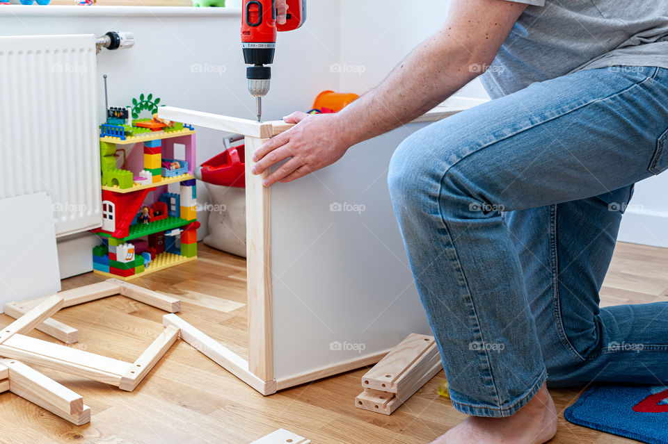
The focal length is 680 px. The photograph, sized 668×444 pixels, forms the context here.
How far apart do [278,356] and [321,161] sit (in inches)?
14.8

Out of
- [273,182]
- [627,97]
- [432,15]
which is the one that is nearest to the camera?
[627,97]

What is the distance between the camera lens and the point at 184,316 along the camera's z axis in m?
1.61

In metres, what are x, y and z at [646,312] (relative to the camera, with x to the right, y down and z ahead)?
(0.57, 0.16, 1.23)

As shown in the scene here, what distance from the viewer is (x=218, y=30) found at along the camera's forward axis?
2186 mm

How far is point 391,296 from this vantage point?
4.52ft

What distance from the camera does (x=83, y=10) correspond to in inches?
70.6

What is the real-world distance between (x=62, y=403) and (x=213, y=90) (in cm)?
131

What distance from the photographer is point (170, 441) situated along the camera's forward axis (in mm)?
1059

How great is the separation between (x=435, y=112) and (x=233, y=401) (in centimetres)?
68

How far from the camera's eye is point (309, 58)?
263cm

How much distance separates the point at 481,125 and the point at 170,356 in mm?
833

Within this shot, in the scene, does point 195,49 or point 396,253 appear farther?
point 195,49

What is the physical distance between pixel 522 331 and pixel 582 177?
22cm

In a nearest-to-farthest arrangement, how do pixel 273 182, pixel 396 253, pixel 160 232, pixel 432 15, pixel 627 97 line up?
pixel 627 97, pixel 273 182, pixel 396 253, pixel 160 232, pixel 432 15

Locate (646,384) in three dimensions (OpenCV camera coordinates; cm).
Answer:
(58, 30, 125)

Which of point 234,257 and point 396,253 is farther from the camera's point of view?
point 234,257

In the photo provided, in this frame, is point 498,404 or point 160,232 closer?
point 498,404

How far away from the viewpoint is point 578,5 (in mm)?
892

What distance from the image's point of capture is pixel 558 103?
0.87m

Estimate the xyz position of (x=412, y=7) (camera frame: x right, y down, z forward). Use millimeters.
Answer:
(295, -810, 2562)

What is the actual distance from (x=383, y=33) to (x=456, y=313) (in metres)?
1.97

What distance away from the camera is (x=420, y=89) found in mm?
921
